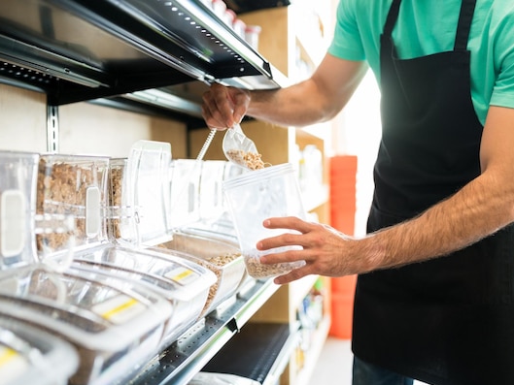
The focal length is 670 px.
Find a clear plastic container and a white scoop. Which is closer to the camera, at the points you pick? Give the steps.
Clear plastic container: pixel (155, 279), depth: about 104.6 cm
White scoop: pixel (241, 148), depth: about 145.7 cm
Depths: 104.6 < 145.7
Answer: clear plastic container
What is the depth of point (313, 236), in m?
1.23
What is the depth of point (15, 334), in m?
0.83
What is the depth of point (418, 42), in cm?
155.0
